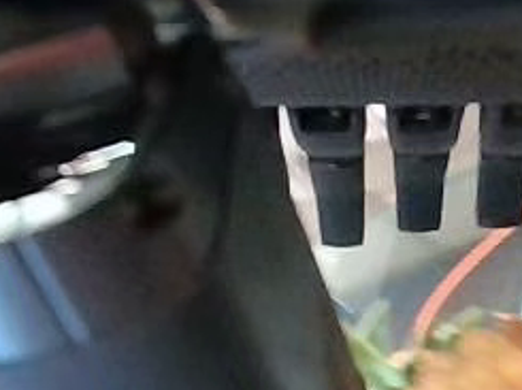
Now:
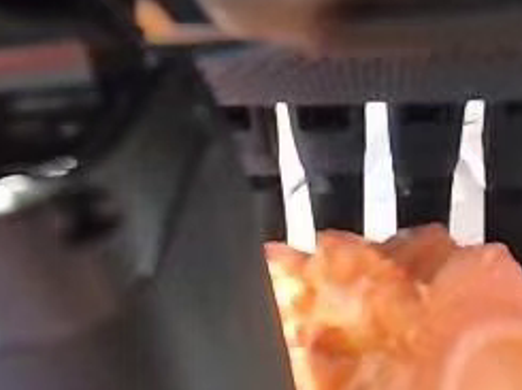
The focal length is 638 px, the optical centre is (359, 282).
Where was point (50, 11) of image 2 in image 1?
on the gripper
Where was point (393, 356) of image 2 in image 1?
hidden
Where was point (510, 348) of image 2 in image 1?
hidden
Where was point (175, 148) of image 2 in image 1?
on the gripper
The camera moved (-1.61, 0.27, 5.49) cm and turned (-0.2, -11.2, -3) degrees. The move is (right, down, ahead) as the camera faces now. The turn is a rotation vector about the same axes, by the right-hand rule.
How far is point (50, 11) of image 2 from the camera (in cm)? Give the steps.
Match in image 1: it moves with the camera, so can't triangulate
Estimated depth ≈ 4.7 cm
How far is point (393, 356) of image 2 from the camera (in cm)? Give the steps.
Match in image 1: hidden, so can't triangulate
Estimated depth ≈ 10.7 cm
